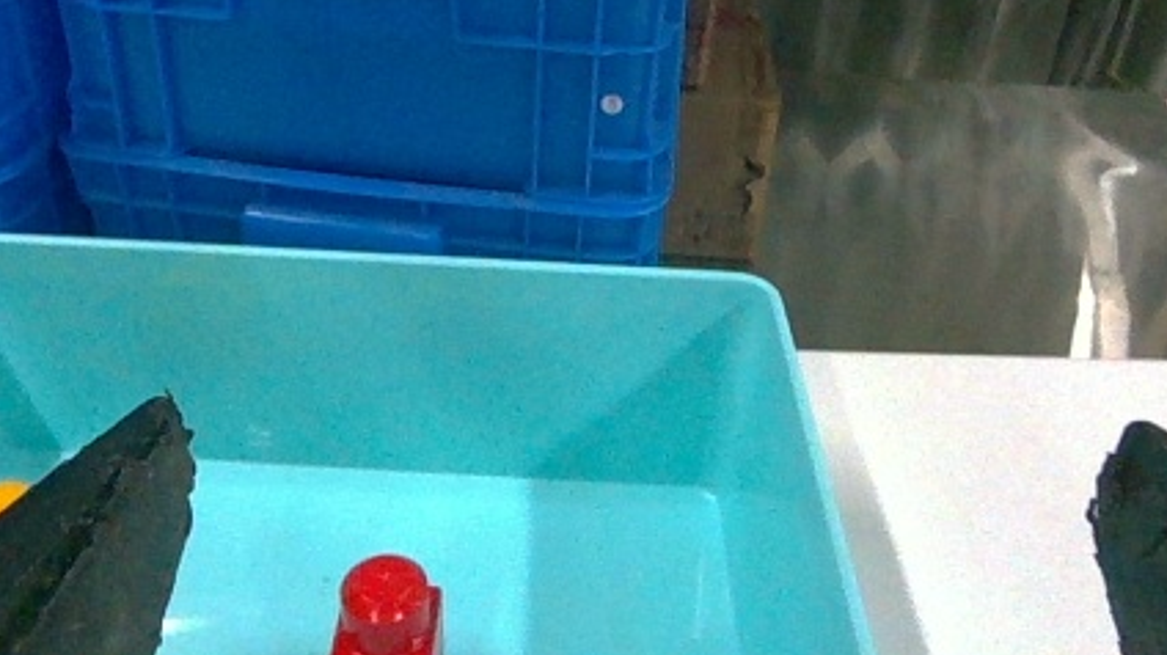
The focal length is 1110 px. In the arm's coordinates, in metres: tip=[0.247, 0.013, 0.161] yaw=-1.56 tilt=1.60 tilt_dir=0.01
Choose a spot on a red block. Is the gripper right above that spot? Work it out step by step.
Red block: pixel (386, 648)
Spot straight below the gripper: below the picture
Offset right in the picture ≈ -0.050 m
Offset up in the picture ≈ 0.141 m
Picture right, in the arm's axes = (cos(yaw), sin(yaw)) = (cos(-1.56), sin(-1.56)) = (0.011, -1.000)
Picture up, in the arm's axes = (-sin(yaw), cos(yaw)) = (1.000, 0.011)
Move = offset right × picture right + offset up × picture up = -0.050 × (0.011, -1.000) + 0.141 × (1.000, 0.011) = (0.140, 0.052) m
Goal = tip + move = (0.247, 0.013) + (0.140, 0.052) = (0.387, 0.065) m
Length of the move = √(0.140² + 0.052²) = 0.149 m
Lined up (within 0.02 m)? 0.149 ≥ 0.02, so no
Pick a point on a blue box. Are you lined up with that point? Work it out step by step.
Blue box: pixel (334, 334)
Spot straight below the gripper: below the picture
Offset right in the picture ≈ -0.084 m
Offset up in the picture ≈ 0.257 m
Picture right, in the arm's axes = (cos(yaw), sin(yaw)) = (cos(-1.56), sin(-1.56)) = (0.011, -1.000)
Picture up, in the arm's axes = (-sin(yaw), cos(yaw)) = (1.000, 0.011)
Move = offset right × picture right + offset up × picture up = -0.084 × (0.011, -1.000) + 0.257 × (1.000, 0.011) = (0.256, 0.087) m
Goal = tip + move = (0.247, 0.013) + (0.256, 0.087) = (0.503, 0.100) m
Length of the move = √(0.256² + 0.087²) = 0.270 m
Lined up (within 0.02 m)? 0.270 ≥ 0.02, so no
